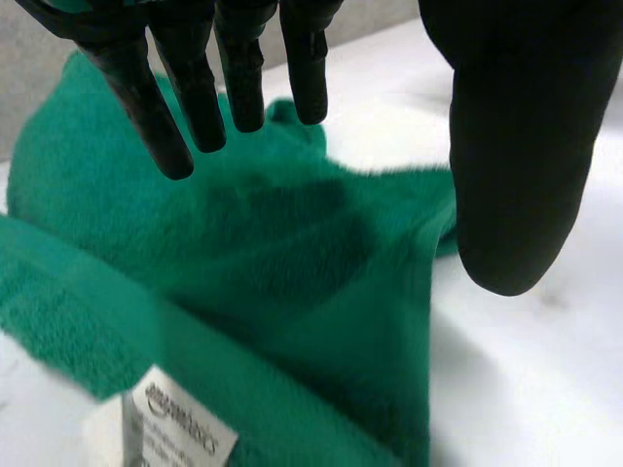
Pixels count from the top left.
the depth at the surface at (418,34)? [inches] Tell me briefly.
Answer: From the viewpoint of this photo, the surface at (418,34) is 26.5 inches away.
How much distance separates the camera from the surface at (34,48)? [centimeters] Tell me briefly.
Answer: In camera coordinates, the surface at (34,48) has a depth of 57.2 centimeters.
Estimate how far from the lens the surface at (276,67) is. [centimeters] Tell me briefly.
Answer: From the lens, the surface at (276,67) is about 71.3 centimeters away.
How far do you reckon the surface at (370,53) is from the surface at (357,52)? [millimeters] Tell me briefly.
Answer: As the crow flies, the surface at (370,53) to the surface at (357,52) is 34 millimeters.
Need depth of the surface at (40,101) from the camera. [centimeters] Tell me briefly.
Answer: Looking through the camera, the surface at (40,101) is about 60.4 centimeters away.
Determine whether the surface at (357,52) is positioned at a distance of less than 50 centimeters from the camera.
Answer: No
